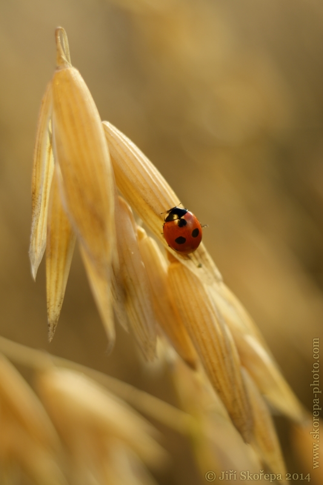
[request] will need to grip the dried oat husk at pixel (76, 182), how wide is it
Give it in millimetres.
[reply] 7 millimetres.
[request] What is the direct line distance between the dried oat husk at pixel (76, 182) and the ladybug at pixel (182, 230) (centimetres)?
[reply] 1.3 centimetres.
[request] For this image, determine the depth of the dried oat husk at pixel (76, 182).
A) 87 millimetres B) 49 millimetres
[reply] B
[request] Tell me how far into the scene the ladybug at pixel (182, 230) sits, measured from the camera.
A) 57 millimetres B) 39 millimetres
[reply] A
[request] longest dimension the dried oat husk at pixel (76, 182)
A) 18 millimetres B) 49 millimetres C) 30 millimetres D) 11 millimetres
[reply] C
